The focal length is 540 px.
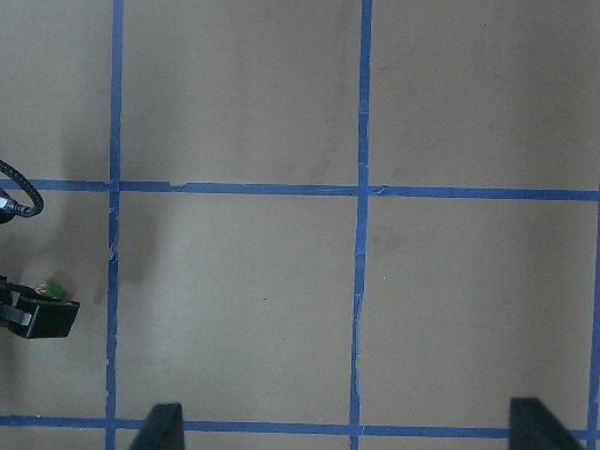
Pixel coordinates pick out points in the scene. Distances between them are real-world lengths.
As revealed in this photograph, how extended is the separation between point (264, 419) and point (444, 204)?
0.279 metres

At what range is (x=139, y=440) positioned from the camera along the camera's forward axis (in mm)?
124

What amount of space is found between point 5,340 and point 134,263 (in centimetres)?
15.2

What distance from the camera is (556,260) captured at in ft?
1.736

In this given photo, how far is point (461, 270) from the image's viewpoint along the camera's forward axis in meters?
0.530

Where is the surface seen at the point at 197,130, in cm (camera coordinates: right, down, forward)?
(-10.1, -9.3, 52.7)

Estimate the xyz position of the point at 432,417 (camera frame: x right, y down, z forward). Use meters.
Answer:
(0.133, 0.192, 0.535)

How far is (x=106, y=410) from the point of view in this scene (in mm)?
538

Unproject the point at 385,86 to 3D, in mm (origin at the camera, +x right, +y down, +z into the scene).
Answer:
(84, -136, 524)

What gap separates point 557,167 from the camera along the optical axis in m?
0.526

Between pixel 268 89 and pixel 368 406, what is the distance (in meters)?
0.329

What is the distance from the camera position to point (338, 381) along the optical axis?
53.5 cm

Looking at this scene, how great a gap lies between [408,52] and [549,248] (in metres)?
0.238

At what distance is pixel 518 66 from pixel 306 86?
0.682 ft

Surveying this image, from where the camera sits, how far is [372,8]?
521mm

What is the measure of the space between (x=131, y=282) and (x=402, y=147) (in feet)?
0.985

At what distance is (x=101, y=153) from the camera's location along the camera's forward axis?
1.736ft

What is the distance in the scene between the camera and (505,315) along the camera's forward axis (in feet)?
1.743
